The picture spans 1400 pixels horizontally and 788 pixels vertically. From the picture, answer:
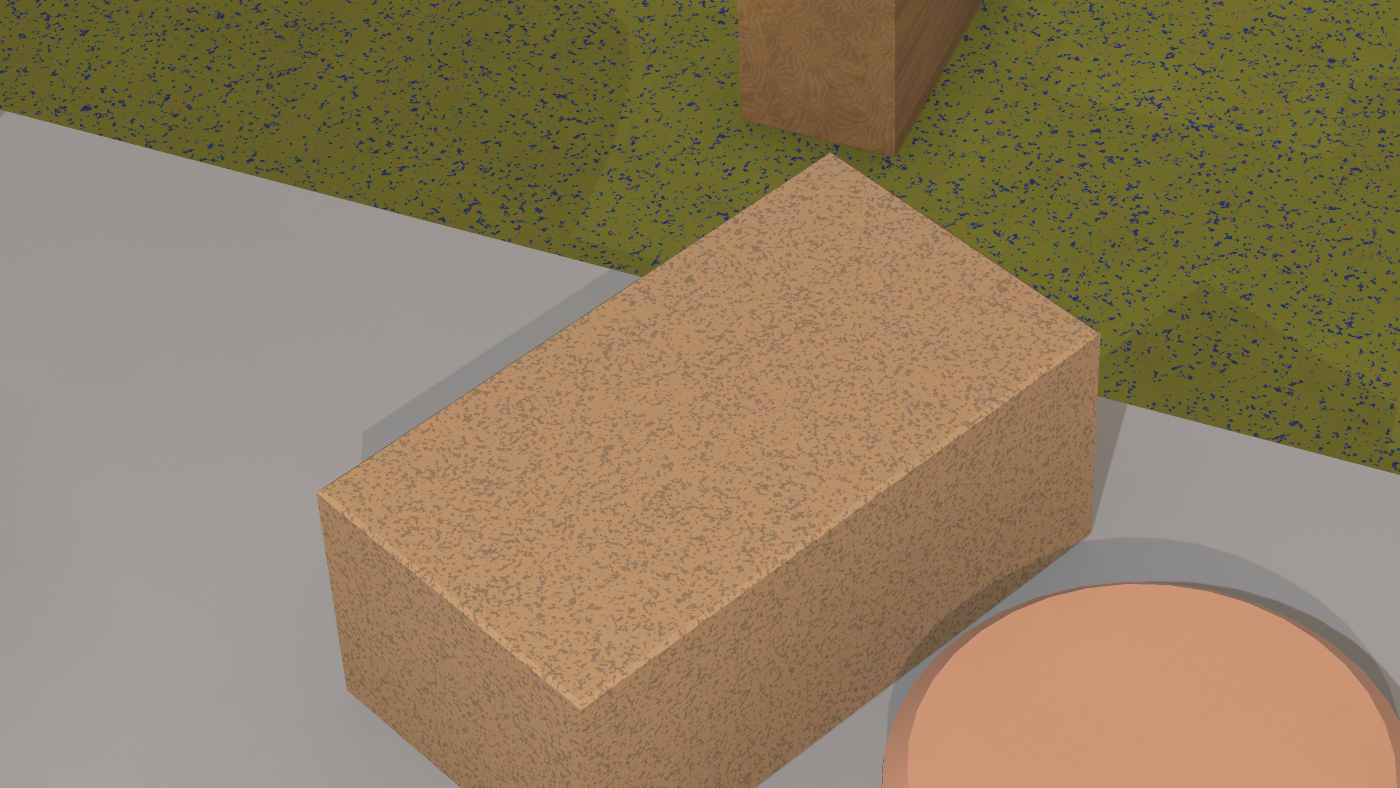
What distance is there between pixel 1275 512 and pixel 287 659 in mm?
178

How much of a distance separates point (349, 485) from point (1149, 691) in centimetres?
13.5

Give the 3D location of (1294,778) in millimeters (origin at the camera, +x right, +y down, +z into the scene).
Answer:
(93, 60, 615)

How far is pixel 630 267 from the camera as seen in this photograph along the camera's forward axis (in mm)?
2003

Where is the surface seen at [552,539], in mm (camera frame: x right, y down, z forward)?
(-24, 24, 634)

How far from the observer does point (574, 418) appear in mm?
653

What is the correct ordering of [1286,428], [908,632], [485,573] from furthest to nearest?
[1286,428], [908,632], [485,573]

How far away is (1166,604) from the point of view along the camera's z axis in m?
0.64

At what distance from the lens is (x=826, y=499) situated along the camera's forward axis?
638mm

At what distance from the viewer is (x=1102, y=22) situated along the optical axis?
212.5 cm

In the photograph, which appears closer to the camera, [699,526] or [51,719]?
[699,526]

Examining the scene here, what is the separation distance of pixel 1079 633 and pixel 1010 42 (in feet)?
4.92

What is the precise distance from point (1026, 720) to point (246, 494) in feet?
0.54

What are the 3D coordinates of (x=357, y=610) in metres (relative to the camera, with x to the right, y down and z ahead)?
(-0.058, 0.036, 0.658)

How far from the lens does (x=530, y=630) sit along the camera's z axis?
621mm

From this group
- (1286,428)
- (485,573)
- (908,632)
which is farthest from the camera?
(1286,428)

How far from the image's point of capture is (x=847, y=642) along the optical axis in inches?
25.90

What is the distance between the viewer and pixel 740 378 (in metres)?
0.66

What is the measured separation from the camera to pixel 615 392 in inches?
25.87

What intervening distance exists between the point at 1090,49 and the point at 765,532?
1.50 meters

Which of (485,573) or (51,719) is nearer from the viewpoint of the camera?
(485,573)

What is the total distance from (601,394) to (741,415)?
24mm
